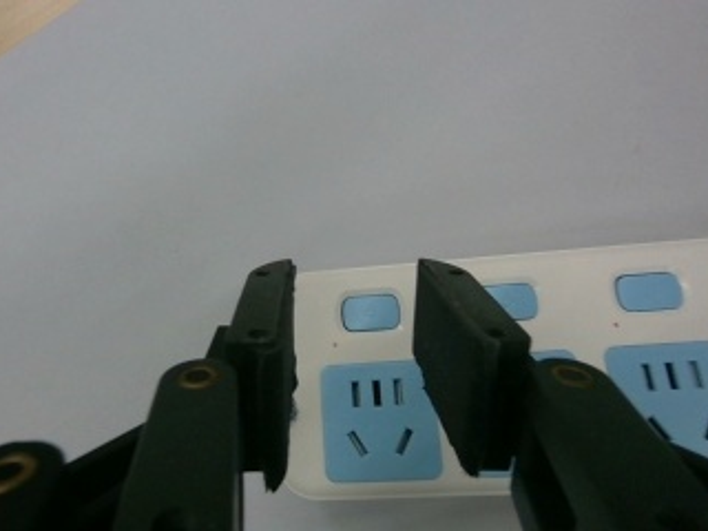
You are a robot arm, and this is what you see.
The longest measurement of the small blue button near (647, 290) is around 0.7 inches.
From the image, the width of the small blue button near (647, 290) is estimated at 0.5 inches.
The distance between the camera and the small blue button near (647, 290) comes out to 5.7 inches.
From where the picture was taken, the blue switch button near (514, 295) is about 5.9 inches away.
